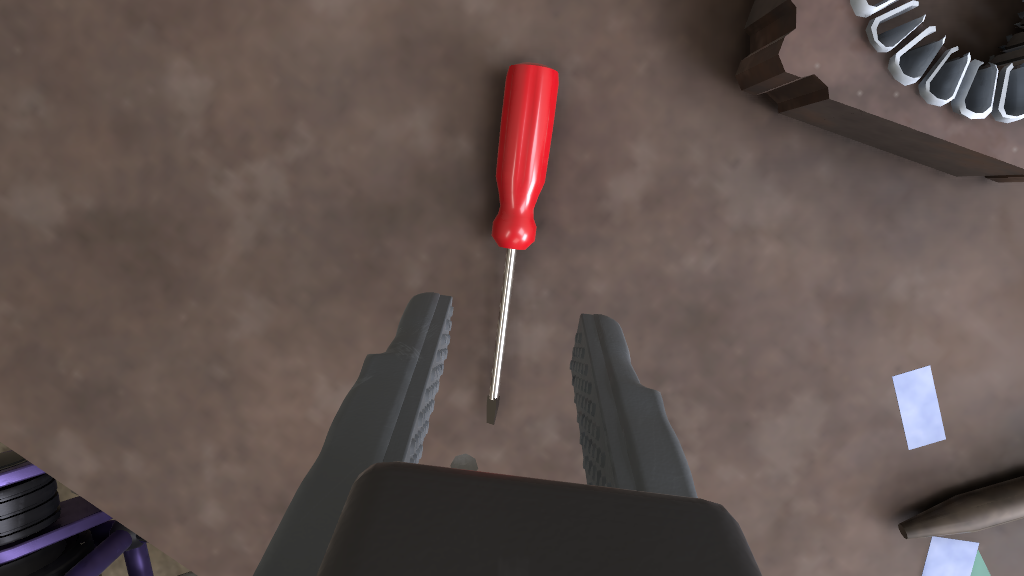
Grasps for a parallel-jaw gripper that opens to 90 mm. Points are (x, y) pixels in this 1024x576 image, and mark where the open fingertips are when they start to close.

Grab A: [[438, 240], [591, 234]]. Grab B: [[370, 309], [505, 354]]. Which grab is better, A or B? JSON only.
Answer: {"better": "A", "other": "off_balance"}

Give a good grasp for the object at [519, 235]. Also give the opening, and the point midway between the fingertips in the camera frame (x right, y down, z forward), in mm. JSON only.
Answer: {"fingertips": [[462, 215], [567, 219]], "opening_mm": 39, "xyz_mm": [1, -26, 223]}

